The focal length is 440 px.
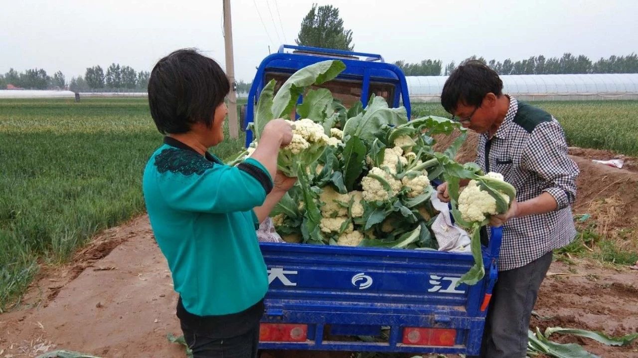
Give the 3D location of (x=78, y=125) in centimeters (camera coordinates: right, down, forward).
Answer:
(-1069, -236, 1964)

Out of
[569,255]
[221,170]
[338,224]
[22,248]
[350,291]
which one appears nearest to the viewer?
[221,170]

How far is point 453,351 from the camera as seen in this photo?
2178 mm

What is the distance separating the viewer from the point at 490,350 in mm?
2387

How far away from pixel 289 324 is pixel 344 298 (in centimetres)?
29

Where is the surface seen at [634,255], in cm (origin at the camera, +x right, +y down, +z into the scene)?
(380, 92, 532)

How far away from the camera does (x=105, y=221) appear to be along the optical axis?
209 inches

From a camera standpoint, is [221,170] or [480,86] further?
[480,86]

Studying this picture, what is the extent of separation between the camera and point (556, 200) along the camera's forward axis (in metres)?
1.99

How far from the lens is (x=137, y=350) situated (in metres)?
2.99

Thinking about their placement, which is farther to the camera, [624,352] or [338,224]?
[624,352]

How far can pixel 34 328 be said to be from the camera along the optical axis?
328 cm

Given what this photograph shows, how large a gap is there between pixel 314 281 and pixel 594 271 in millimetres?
4242

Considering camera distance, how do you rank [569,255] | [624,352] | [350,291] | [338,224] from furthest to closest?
1. [569,255]
2. [624,352]
3. [338,224]
4. [350,291]

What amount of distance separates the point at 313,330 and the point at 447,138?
12292 millimetres

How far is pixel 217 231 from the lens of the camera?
4.85 ft

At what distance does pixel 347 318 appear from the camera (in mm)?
2102

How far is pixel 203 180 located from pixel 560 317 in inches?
136

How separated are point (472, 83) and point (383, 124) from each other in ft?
3.11

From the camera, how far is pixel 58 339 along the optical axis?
3145mm

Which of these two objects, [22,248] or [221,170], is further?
[22,248]

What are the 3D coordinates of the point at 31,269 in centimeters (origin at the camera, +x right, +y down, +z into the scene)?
(-262, 83, 402)

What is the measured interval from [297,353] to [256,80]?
2.65 m
